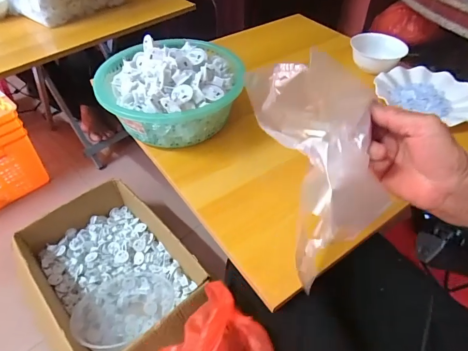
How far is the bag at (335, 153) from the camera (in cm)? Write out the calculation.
Edge pixels: (247, 73), (308, 292)
Real size ≈ 22.4 cm
Size in the image = √((308 - 247)² + (292 - 73)²) = 227 px
Focal length ≈ 330 px
Depth = focal length · real size / size in the image = 330 · 22.4 / 227 = 32.6 cm
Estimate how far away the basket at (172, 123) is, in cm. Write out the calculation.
Edge pixels: (92, 85), (243, 85)
Real size ≈ 25.8 cm
Size in the image = 243 - 92 = 151 px
Depth = focal length · real size / size in the image = 330 · 25.8 / 151 = 56.4 cm
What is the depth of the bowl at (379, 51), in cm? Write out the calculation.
Edge pixels: (351, 52), (408, 52)
Real size ≈ 12.2 cm
Size in the image = 408 - 351 = 57 px
Depth = focal length · real size / size in the image = 330 · 12.2 / 57 = 70.6 cm
